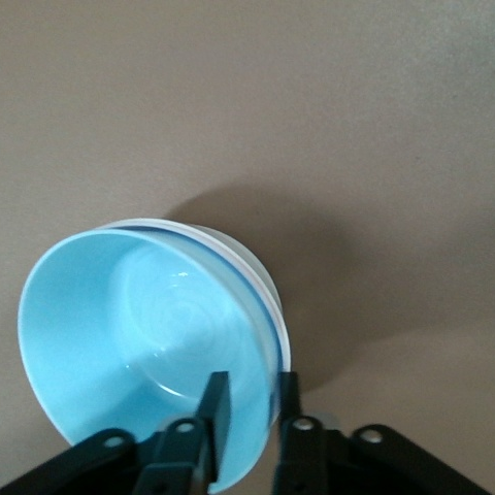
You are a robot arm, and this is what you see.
Q: What move in the plane at right angles to the fingers makes the tool tip face the white bowl at (246, 270) head-on (centimetres)? Roughly is fine.
A: Move 0 centimeters left and 5 centimeters up.
Q: What is the fingertip distance to the blue bowl at (143, 345) (centimetres)? Roughly is fine.
A: Close to 8 centimeters.
Q: Give the along-axis distance from the fingertip plane to the white bowl at (246, 270). Give it in centimetres. Roughly is fine.
A: 1 centimeter more.
